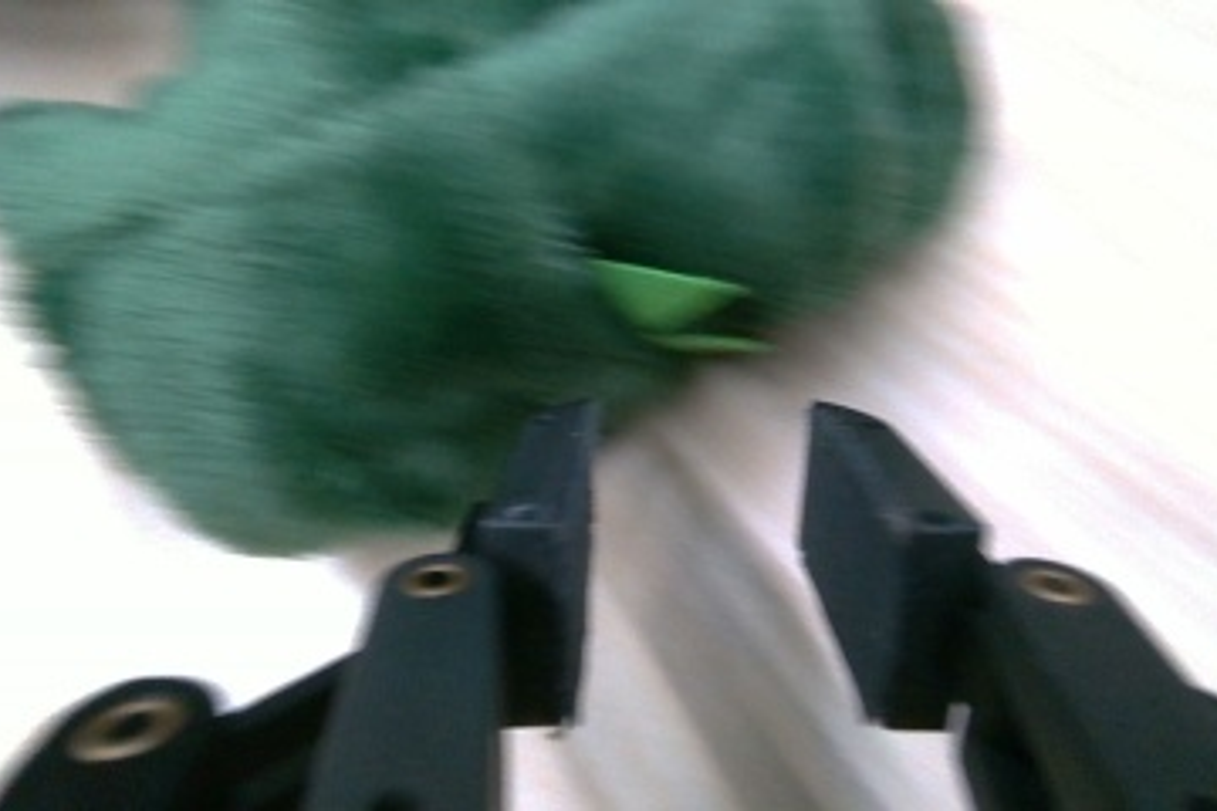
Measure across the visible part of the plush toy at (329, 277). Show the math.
Actual size ≈ 12.6 cm
Edge pixels: (25, 277), (853, 277)
Size in pixels = 853 - 25 = 828 px
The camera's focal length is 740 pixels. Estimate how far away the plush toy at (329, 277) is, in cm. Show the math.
Distance from the camera = focal length * actual size / size in pixels = 740 * 12.6 / 828 = 11.3 cm
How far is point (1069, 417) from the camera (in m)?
0.13
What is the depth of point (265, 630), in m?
0.13
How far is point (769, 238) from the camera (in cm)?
12.3
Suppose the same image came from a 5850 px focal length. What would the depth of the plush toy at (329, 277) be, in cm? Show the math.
Distance from the camera = focal length * actual size / size in pixels = 5850 * 12.6 / 828 = 89.0 cm
